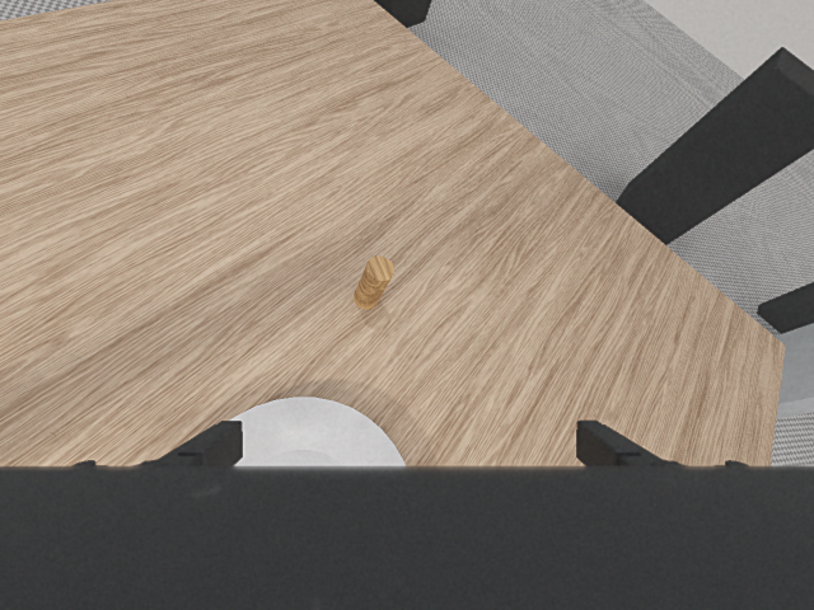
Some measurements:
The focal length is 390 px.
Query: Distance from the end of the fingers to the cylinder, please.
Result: 0.291 metres
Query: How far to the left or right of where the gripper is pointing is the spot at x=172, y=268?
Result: 0.247 metres to the left
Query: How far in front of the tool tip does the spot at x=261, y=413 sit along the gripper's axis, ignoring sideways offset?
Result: 0.225 metres
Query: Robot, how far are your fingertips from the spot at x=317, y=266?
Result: 0.366 metres
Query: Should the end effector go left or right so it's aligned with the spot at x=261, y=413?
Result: left
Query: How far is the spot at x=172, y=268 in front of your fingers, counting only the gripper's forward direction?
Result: 0.284 metres
